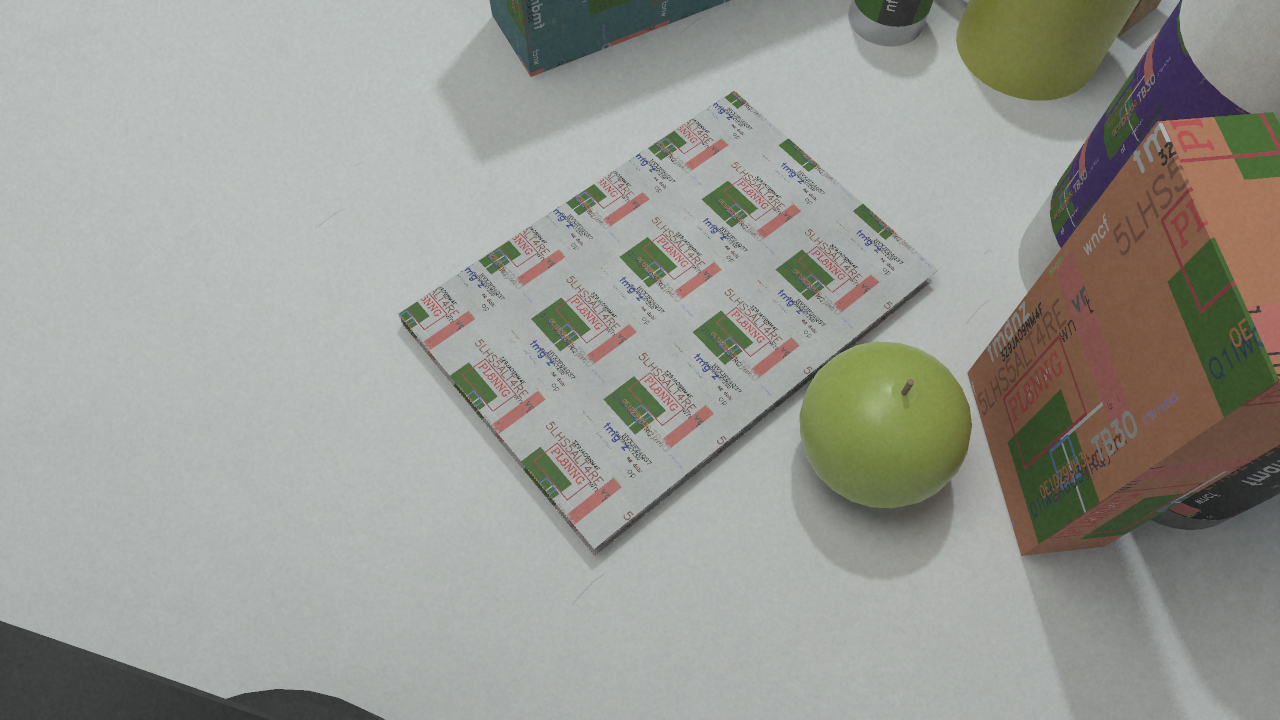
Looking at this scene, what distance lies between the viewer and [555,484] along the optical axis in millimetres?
409

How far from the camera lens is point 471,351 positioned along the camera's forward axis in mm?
437

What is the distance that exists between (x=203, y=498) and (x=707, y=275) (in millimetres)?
251

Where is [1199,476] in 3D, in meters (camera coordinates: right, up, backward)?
(0.193, -0.040, -0.325)

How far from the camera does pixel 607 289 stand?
453 millimetres

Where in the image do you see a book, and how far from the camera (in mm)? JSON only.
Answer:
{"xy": [664, 313], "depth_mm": 448}

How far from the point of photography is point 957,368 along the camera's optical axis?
450mm

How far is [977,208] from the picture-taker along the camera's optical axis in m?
0.49

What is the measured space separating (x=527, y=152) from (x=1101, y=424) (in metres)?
0.31

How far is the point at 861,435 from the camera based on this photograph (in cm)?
37.1

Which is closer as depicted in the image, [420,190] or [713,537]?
[713,537]

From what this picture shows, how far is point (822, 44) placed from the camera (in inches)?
21.29

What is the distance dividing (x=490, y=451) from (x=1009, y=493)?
231mm

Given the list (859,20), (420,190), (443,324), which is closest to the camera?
(443,324)

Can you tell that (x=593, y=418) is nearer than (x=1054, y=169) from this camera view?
Yes

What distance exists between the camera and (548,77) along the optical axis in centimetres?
52.7

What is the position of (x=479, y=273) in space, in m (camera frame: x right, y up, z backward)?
(-0.078, 0.042, -0.456)

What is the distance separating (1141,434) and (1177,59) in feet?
0.45
